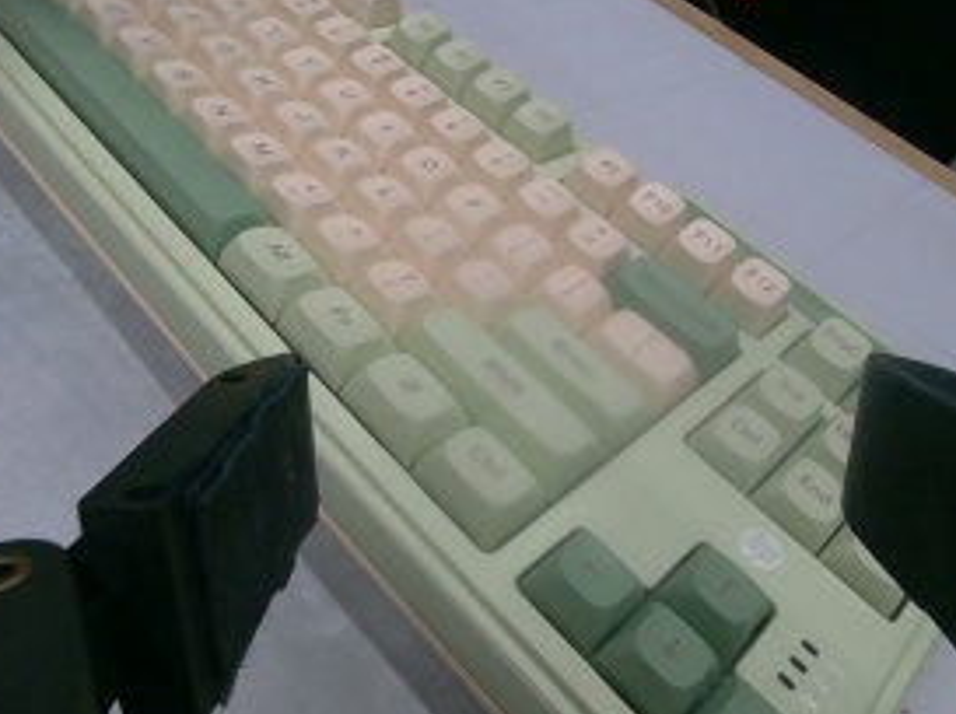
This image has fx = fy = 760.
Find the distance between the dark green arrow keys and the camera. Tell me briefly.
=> Depth: 136mm.
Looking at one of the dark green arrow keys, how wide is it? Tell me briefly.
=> 17mm or so.
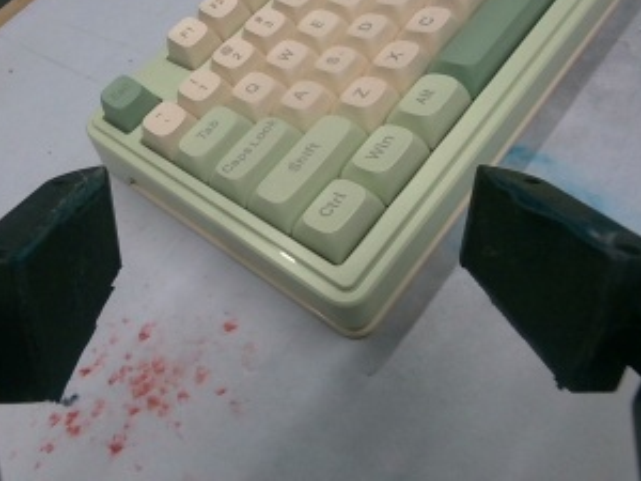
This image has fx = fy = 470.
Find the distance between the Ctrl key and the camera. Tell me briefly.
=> Depth: 130mm.
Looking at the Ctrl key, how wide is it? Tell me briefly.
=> 22mm or so.
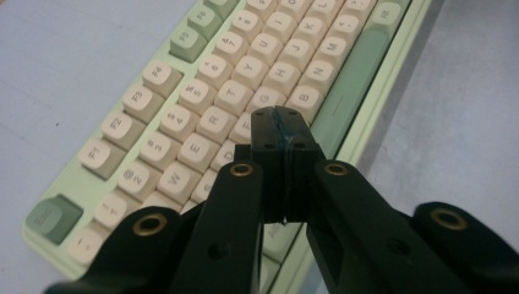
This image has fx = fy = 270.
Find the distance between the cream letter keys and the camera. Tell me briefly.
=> Depth: 146mm.
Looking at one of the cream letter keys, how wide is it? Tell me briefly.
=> 17mm or so.
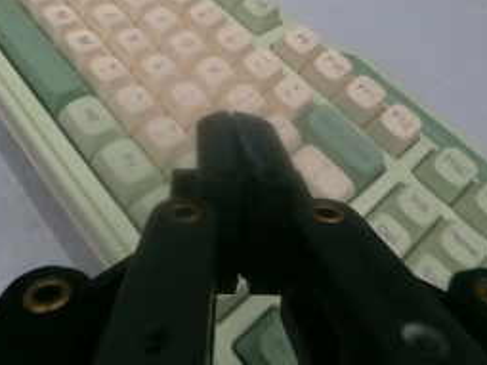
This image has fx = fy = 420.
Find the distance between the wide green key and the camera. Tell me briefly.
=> Depth: 164mm.
